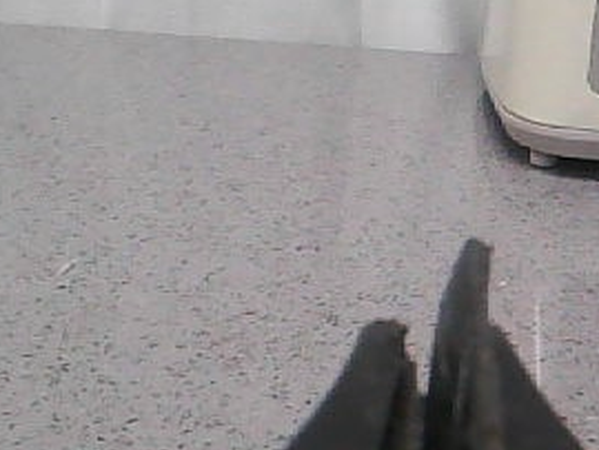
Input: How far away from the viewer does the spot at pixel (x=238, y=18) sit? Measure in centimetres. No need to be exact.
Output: 76cm
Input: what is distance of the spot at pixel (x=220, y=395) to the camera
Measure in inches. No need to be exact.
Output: 13in
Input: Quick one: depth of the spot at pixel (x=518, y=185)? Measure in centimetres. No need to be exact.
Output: 50cm
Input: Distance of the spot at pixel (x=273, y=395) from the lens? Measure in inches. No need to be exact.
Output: 13in
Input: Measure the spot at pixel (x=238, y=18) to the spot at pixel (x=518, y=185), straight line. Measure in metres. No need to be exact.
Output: 0.32m
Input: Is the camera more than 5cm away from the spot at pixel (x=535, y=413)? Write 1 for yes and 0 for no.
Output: 1
